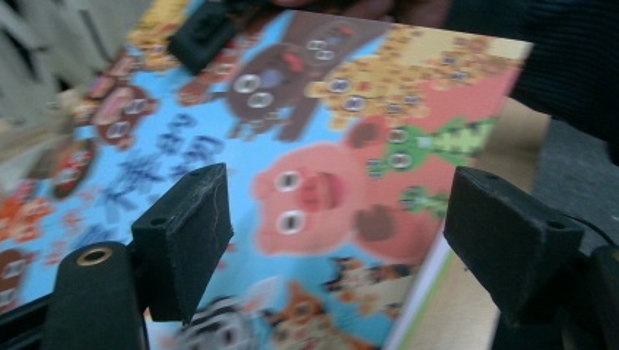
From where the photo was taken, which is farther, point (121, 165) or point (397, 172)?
point (121, 165)

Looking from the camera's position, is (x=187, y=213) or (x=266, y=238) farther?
(x=266, y=238)

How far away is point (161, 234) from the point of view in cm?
6.5

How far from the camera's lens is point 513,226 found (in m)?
0.073

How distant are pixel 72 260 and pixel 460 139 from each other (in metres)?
0.135

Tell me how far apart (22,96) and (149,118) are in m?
0.247

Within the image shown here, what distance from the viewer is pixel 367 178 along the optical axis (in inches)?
5.49

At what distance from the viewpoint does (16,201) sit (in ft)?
0.695

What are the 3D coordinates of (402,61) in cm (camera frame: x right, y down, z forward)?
(4.5, -5.5, 15.3)

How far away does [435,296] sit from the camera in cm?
18.6

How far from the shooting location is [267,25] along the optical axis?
180mm

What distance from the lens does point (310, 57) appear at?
0.164m

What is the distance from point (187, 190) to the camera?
8.2cm

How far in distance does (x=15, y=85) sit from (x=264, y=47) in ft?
1.030

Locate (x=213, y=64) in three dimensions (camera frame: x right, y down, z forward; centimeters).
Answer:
(-5.6, -6.5, 18.6)

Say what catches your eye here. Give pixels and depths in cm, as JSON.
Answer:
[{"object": "cover", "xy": [314, 131], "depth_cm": 15.3}]

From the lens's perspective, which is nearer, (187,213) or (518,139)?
(187,213)

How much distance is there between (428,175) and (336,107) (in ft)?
0.177
